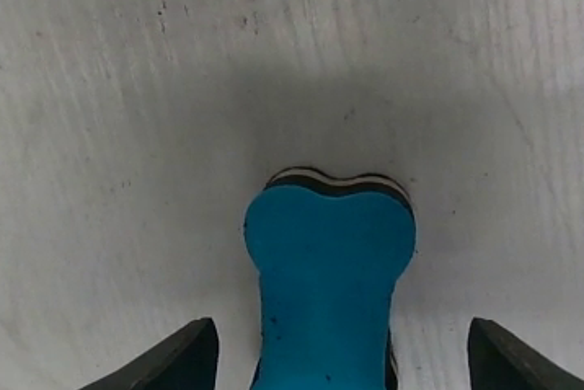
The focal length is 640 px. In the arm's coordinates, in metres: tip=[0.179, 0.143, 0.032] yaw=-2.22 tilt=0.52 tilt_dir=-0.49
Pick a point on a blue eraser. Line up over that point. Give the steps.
Blue eraser: pixel (323, 314)
Where the gripper would land: (342, 327)
Offset right in the image ≈ -0.004 m
Offset up in the image ≈ 0.004 m
Image right, in the arm's axes = (cos(yaw), sin(yaw)) = (cos(-2.22), sin(-2.22)) = (-0.605, -0.797)
Image up, in the arm's axes = (-sin(yaw), cos(yaw)) = (0.797, -0.605)
Move = offset right · image right + offset up · image up = -0.004 · (-0.605, -0.797) + 0.004 · (0.797, -0.605) = (0.006, 0.001) m
Target = tip + move = (0.179, 0.143) + (0.006, 0.001) = (0.185, 0.144) m
Distance to move = √(0.006² + 0.001²) = 0.006 m
Already lined up (within 0.02 m)? 0.006 < 0.02, so yes
